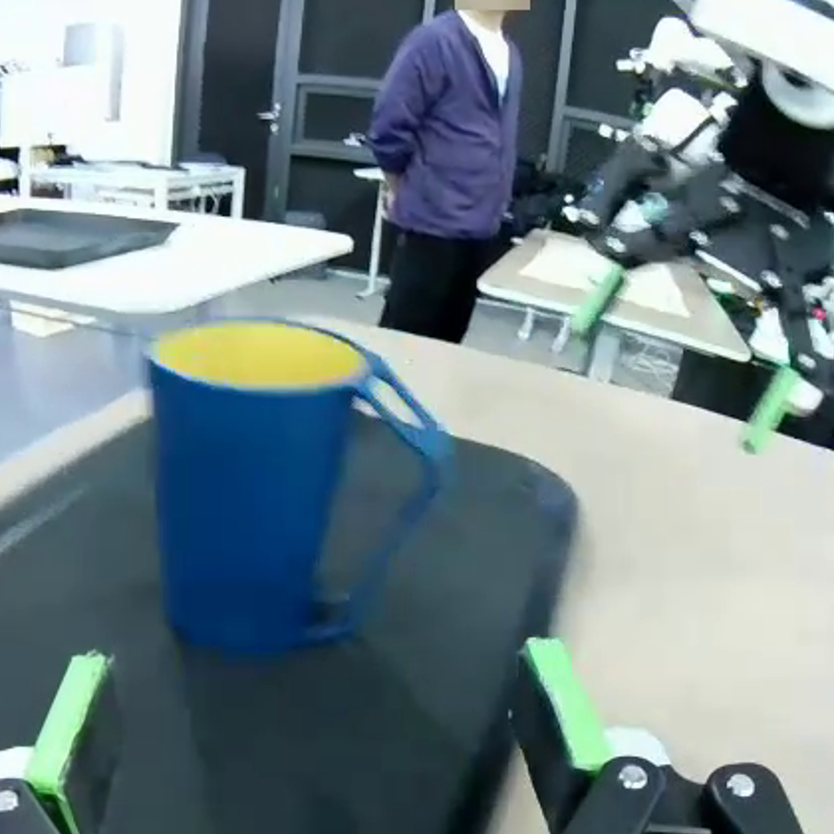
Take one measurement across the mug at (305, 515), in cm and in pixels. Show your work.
True size ~ 12.8 cm
Edge pixels: (293, 322), (314, 641)
Apparent size = sqrt((314 - 293)**2 + (641 - 322)**2) = 320 px
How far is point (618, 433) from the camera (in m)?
0.523
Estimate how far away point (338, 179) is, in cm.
456.8
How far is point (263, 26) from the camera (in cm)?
437.0
